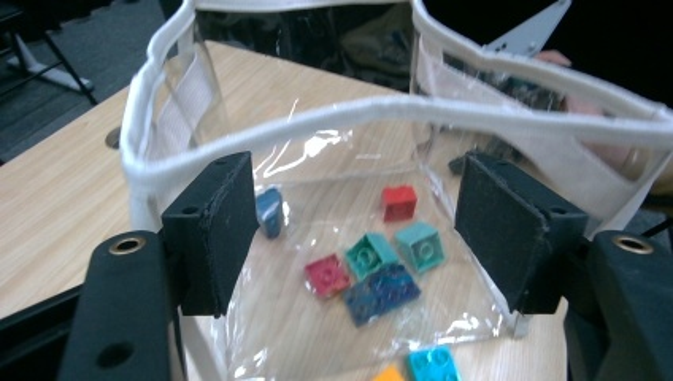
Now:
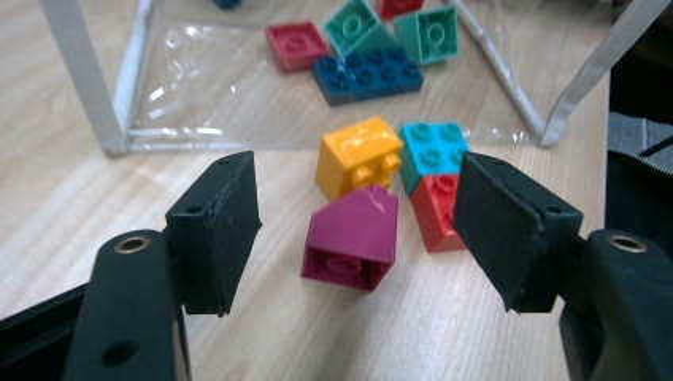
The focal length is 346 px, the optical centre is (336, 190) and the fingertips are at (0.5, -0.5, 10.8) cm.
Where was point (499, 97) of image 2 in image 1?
[479, 288]
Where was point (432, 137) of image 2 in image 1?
[429, 365]
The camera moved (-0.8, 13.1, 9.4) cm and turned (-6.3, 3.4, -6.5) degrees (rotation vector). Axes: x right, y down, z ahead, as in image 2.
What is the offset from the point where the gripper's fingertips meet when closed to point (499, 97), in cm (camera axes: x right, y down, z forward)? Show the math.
In image 1: (479, 288)
Lens distortion: small
Without the rotation = (479, 288) rotated by (6.3, -3.4, 6.5) degrees = (443, 260)
Parallax in y = 260 - 97 = 163 px
Pixels from centre = 260 - 190 = 70 px
Depth = (focal length × move down - pixels from centre × move ahead) / parallax = (346 × 13.1 - 70 × 9.4) / 163 = (4532.6 - 658) / 163 = 3874.6 / 163 = 23.8 cm
Right of the camera = (x - centre x) × depth / focal length = (499 - 336) × 23.8 / 346 = 11.2 cm
Down from the camera = (y - centre y) × depth / focal length = (97 - 190) × 23.8 / 346 = -6.4 cm
Offset = (right, down, depth) - fingertips = (11.2, -6.4, 23.8) - (0.5, -0.5, 10.8) = (10.7, -5.9, 13.0) cm
Between the fingers? no
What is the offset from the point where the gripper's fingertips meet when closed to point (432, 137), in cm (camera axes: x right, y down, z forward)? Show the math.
In image 1: (429, 365)
Lens distortion: small
Without the rotation = (429, 365) rotated by (6.3, -3.4, 6.5) degrees = (386, 325)
Parallax in y = 325 - 137 = 188 px
Pixels from centre = 325 - 190 = 135 px
Depth = (focal length × move down - pixels from centre × move ahead) / parallax = (346 × 13.1 - 135 × 9.4) / 188 = (4532.6 - 1269) / 188 = 3263.6 / 188 = 17.4 cm
Right of the camera = (x - centre x) × depth / focal length = (432 - 336) × 17.4 / 346 = 4.8 cm
Down from the camera = (y - centre y) × depth / focal length = (137 - 190) × 17.4 / 346 = -2.7 cm
Offset = (right, down, depth) - fingertips = (4.8, -2.7, 17.4) - (0.5, -0.5, 10.8) = (4.3, -2.2, 6.6) cm
Between the fingers? no
